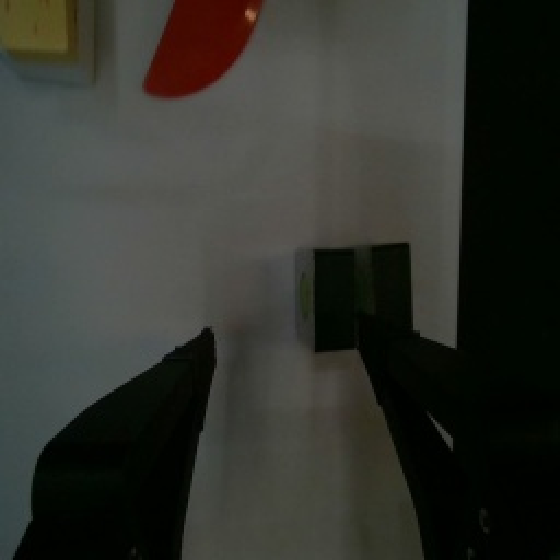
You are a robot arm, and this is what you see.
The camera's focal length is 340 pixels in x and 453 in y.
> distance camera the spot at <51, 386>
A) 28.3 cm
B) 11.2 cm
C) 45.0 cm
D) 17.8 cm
D) 17.8 cm
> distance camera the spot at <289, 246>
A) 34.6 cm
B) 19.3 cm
B) 19.3 cm
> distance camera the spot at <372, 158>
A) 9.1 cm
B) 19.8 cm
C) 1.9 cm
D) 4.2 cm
B) 19.8 cm
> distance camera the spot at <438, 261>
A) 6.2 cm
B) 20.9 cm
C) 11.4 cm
B) 20.9 cm
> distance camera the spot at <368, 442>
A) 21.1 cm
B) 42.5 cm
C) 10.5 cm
A) 21.1 cm
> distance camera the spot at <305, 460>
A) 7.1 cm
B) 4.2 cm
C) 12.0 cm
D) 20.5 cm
D) 20.5 cm
